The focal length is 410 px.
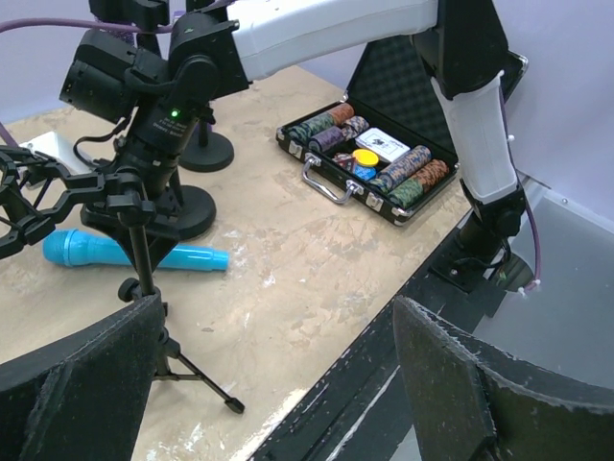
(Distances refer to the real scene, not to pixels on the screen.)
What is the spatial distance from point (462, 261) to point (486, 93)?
0.896 ft

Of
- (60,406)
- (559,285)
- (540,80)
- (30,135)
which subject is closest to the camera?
(60,406)

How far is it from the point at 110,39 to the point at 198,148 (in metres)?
0.375

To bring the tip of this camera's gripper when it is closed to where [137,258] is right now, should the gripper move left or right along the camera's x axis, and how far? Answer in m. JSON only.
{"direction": "left", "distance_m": 0.116}

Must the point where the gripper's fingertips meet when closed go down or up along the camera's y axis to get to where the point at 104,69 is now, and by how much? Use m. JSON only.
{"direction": "up", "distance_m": 0.166}

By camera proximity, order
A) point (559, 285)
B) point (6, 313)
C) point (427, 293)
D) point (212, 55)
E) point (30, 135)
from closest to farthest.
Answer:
point (212, 55) → point (6, 313) → point (427, 293) → point (559, 285) → point (30, 135)

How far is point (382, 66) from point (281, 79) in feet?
0.876

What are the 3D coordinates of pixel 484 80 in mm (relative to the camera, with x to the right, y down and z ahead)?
(183, -154, 426)

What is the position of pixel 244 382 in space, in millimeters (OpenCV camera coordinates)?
(-73, 176, 472)

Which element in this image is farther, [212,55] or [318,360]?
[318,360]

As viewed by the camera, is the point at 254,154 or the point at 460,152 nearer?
the point at 460,152

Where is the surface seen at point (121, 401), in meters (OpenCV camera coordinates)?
(-0.050, 0.046, 0.108)

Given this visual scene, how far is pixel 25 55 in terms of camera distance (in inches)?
28.15

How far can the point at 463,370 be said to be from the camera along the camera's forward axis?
0.281 ft

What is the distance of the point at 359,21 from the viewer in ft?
1.186

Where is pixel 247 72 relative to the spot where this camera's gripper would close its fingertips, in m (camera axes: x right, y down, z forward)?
(-0.043, -0.167, 0.223)

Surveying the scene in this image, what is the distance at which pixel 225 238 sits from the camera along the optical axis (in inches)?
24.37

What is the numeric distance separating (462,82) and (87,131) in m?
0.648

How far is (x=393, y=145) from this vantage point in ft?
2.706

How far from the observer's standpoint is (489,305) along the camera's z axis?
1.974 feet

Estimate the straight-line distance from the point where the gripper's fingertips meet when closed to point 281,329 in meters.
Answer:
0.394

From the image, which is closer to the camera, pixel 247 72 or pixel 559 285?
pixel 247 72

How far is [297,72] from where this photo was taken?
3.431 feet

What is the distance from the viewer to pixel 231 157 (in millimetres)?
747

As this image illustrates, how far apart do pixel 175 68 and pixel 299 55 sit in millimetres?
112

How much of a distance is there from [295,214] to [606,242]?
1.886 ft

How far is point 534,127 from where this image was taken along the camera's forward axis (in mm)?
809
